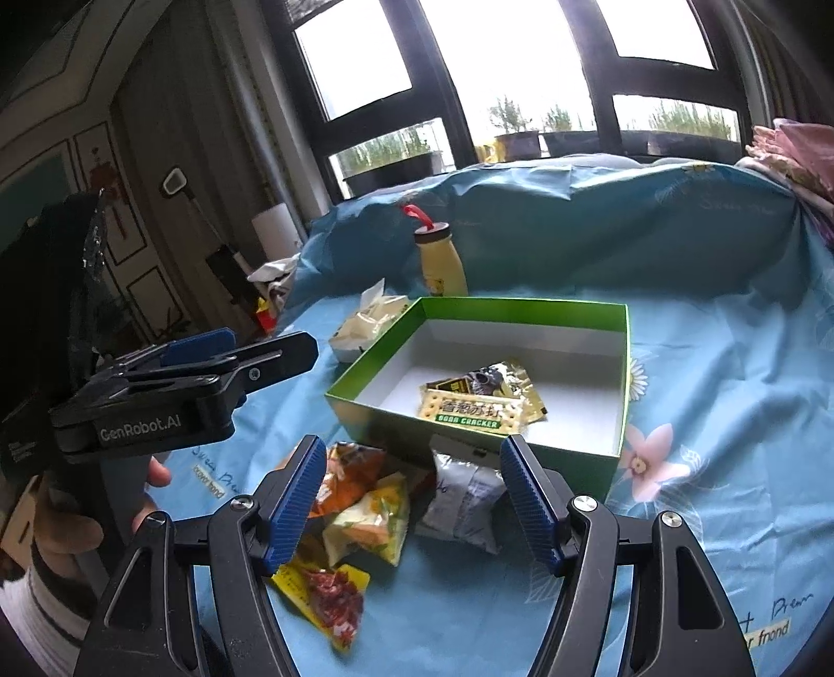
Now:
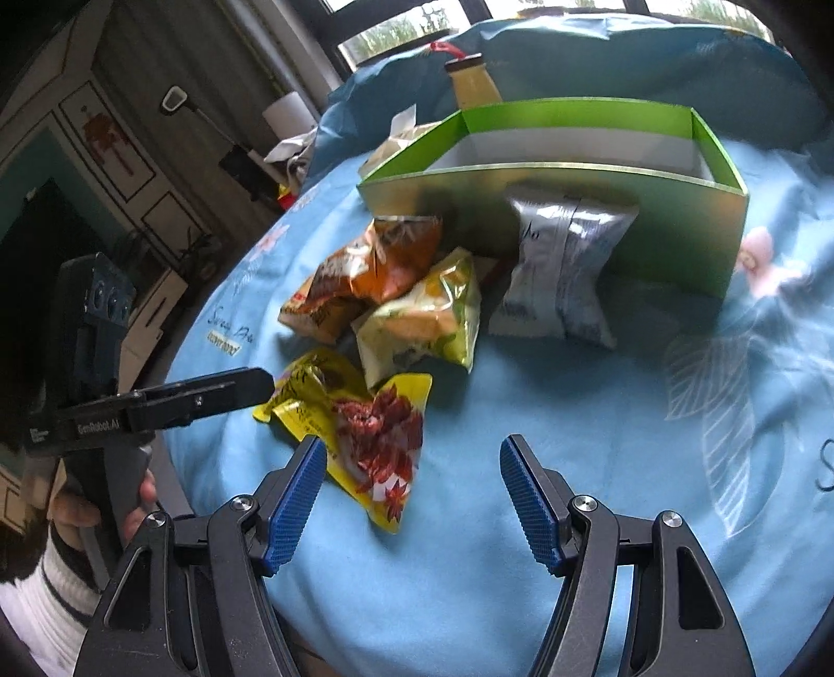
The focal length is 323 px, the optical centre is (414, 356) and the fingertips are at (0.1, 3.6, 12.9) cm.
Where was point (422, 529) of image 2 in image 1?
[366, 653]
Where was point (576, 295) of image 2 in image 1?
[468, 529]
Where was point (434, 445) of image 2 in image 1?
[373, 606]
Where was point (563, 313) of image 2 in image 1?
[458, 538]
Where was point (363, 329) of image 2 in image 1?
[327, 530]
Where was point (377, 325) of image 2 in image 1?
[337, 529]
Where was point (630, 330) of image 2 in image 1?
[510, 543]
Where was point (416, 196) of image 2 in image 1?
[368, 415]
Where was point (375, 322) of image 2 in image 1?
[335, 527]
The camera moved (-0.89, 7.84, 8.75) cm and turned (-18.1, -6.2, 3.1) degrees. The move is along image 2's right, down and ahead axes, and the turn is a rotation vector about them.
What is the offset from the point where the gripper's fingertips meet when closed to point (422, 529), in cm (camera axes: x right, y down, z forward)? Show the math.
Same point in image 1: (366, 653)
Lens distortion: too large to triangulate
Depth by eye ~ 12.9 cm
Right of the camera ~ 0.4 cm
Down from the camera ~ 7.8 cm
Offset = (right, down, depth) - fingertips = (0.4, 7.8, 12.9) - (0.1, 3.6, 12.9) = (0.3, 4.2, 0.0) cm
If I closed now, would that point be between the fingertips? no
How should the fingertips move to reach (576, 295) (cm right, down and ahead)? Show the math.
Same point in image 1: (468, 529)
Lens distortion: too large to triangulate
Depth by eye ~ 13.2 cm
Right of the camera ~ 7.4 cm
Down from the camera ~ -2.8 cm
Offset = (right, down, depth) - fingertips = (7.4, -2.8, 13.2) - (0.1, 3.6, 12.9) = (7.3, -6.4, 0.3) cm
If I closed now, would that point be between the fingertips? no
